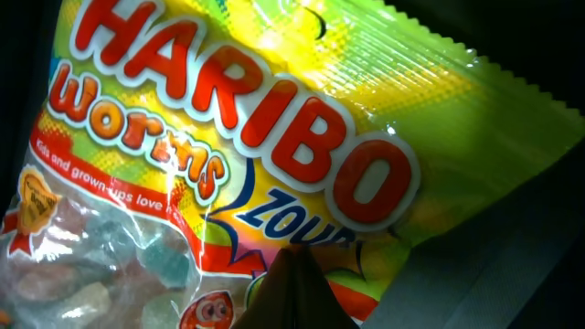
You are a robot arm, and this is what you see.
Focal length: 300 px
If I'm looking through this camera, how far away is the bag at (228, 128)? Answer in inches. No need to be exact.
That's 3 inches.
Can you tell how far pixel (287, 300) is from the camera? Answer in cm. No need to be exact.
Depth: 7 centimeters.
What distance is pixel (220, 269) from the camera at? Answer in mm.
Close to 92 millimeters.
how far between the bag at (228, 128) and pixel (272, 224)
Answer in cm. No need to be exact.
About 3 centimeters apart.
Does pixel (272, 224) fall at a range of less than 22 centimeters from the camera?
yes
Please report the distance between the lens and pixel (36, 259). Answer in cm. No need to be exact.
Maybe 10 centimeters.
